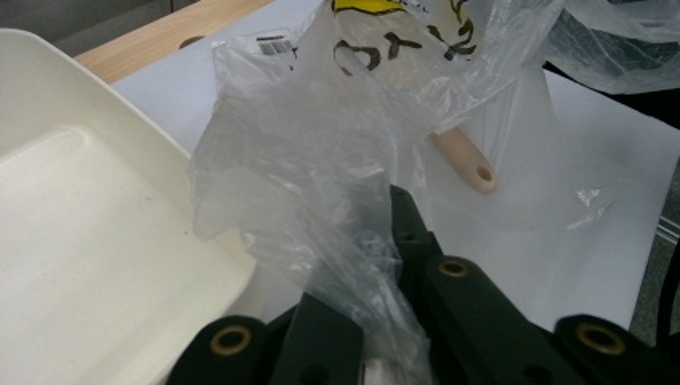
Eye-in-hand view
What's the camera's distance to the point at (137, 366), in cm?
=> 22 centimetres
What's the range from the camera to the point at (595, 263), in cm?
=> 29 centimetres
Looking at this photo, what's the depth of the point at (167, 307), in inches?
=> 9 inches
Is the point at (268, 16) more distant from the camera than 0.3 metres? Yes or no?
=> yes
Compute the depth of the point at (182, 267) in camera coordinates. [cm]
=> 26 centimetres
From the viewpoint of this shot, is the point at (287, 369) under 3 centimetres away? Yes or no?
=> no
